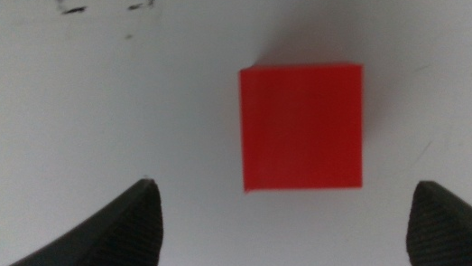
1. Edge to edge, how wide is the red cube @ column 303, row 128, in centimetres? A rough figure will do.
5 centimetres
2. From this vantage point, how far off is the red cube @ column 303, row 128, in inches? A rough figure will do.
7 inches
